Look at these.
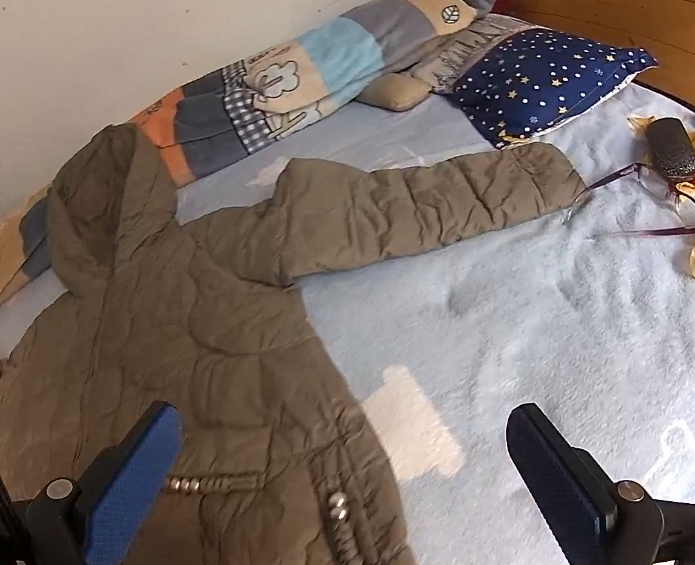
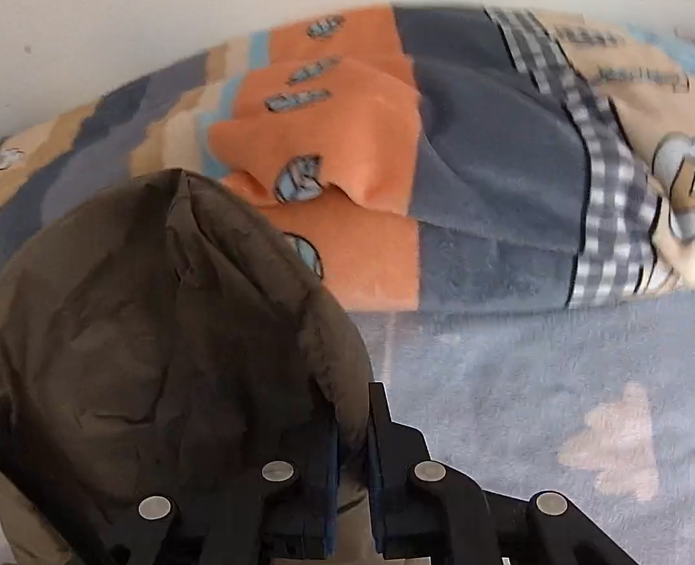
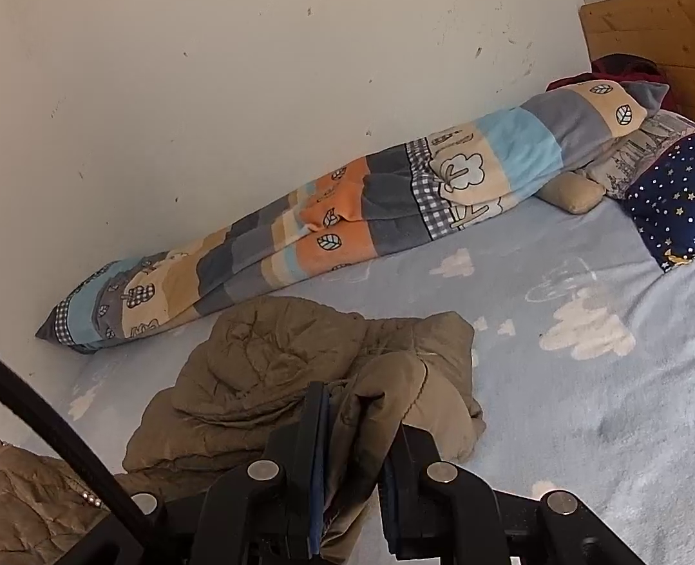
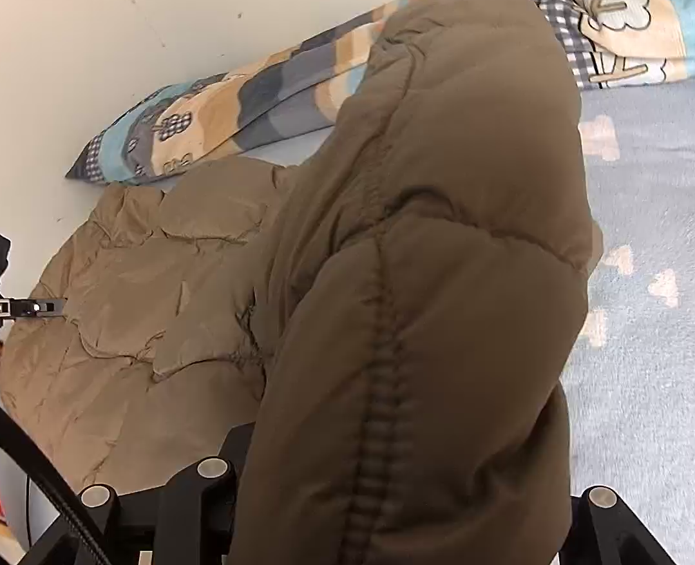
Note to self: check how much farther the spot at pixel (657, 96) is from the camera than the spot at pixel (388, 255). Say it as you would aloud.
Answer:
twenty-eight centimetres
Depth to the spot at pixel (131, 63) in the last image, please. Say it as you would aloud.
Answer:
one hundred three centimetres
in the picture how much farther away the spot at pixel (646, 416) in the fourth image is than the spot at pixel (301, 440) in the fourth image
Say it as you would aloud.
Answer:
eleven centimetres
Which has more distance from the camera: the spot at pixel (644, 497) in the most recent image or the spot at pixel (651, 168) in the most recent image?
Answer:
the spot at pixel (651, 168) in the most recent image
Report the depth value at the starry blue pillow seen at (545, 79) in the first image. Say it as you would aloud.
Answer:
forty-nine centimetres
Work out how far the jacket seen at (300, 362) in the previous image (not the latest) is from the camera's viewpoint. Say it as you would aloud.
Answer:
forty-seven centimetres
